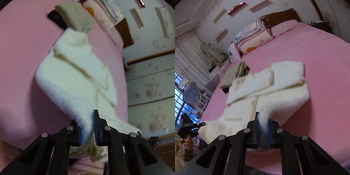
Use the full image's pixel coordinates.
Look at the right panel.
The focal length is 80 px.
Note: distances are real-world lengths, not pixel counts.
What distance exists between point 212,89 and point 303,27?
87.12 inches

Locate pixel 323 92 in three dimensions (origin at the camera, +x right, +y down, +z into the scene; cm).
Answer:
(22.3, 1.6, 24.1)

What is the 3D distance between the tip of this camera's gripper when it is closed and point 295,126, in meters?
0.168

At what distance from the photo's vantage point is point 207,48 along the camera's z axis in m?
1.627

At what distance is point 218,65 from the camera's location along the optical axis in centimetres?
176.4

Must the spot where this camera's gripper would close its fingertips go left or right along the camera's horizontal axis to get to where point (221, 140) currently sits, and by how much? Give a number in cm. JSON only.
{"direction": "left", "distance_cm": 3.8}

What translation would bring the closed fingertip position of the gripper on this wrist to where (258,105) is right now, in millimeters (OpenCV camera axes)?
(-19, 37, 237)

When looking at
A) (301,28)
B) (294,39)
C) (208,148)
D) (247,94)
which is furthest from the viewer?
(301,28)

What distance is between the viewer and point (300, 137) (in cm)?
6.3

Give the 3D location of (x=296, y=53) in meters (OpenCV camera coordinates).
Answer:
(0.247, -0.255, 0.542)

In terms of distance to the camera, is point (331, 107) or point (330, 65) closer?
point (331, 107)

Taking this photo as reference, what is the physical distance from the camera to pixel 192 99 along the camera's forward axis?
3.844 ft

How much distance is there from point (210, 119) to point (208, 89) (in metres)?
1.325

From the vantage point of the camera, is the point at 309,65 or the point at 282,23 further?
the point at 282,23

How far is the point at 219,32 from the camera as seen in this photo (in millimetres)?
1699

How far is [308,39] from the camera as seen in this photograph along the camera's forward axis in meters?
0.584

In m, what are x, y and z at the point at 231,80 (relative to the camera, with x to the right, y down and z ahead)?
(-0.263, -0.064, 0.675)

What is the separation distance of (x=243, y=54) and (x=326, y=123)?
5.621 feet

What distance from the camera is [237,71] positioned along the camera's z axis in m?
0.698

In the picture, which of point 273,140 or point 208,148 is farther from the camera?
point 273,140

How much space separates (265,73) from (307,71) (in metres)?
0.275

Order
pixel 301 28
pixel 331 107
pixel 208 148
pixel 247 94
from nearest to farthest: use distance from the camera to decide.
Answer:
pixel 208 148
pixel 331 107
pixel 247 94
pixel 301 28

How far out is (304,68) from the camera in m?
0.372

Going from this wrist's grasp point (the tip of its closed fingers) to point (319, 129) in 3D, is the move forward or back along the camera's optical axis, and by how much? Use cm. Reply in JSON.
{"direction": "forward", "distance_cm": 4.8}

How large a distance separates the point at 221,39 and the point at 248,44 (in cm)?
128.5

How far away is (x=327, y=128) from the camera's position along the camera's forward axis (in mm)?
159

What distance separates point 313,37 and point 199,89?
204.4cm
